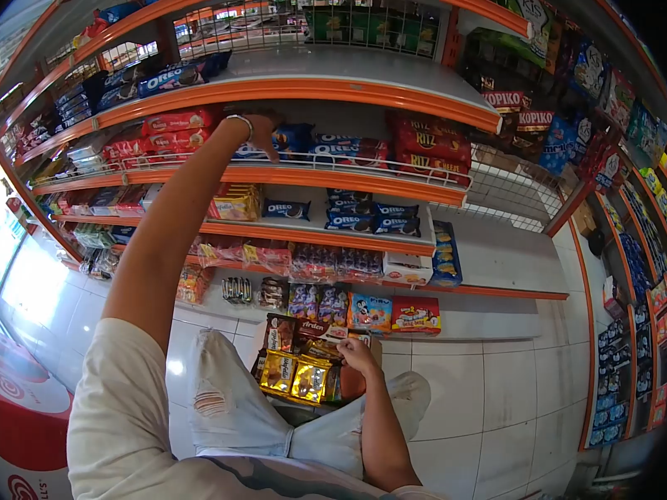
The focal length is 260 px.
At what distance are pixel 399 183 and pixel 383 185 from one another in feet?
0.12

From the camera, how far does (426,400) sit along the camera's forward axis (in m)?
0.55

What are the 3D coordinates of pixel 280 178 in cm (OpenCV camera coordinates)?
(-10.8, -15.0, 51.5)

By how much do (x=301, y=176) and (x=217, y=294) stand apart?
0.77 m

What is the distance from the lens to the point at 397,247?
69.2cm

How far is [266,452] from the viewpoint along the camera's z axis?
1.236 feet

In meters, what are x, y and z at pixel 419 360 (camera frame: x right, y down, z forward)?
(0.396, 0.492, 1.036)

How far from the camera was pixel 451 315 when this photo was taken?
3.327 ft

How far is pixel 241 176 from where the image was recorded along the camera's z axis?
0.51 meters

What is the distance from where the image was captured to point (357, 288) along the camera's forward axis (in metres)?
1.07

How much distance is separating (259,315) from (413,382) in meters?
0.65

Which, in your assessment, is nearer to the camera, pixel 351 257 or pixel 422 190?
pixel 422 190

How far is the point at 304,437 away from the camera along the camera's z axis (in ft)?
1.37

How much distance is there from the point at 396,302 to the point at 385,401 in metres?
0.58

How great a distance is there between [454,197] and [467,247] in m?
0.52

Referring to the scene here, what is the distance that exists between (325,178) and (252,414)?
0.52 m

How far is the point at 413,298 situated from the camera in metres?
1.03

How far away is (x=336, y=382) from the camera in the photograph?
72.1 centimetres

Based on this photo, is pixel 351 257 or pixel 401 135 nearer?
pixel 401 135

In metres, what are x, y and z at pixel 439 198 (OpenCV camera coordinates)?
(0.238, -0.115, 0.531)
